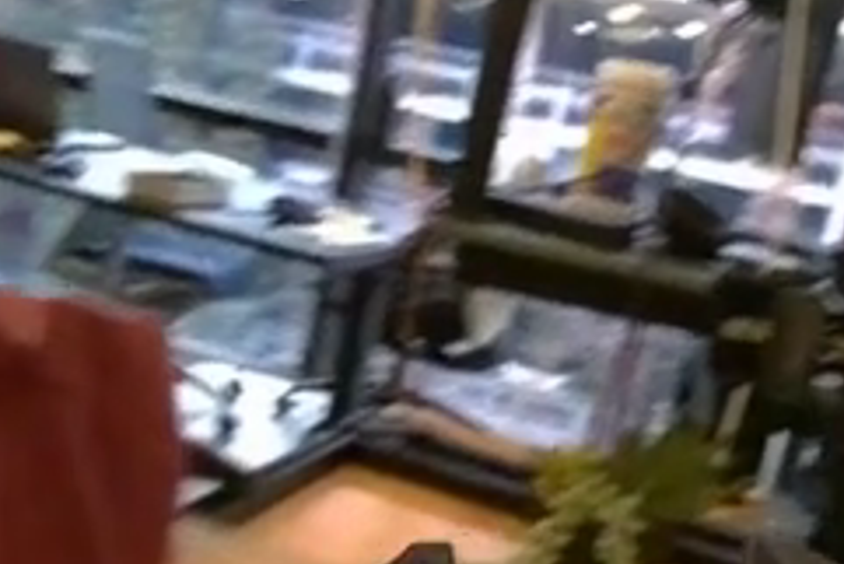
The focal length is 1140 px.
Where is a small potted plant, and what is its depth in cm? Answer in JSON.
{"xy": [628, 492], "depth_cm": 68.6}
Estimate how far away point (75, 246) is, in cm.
325.1
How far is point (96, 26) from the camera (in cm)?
375.5
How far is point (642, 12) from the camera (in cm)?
271.3
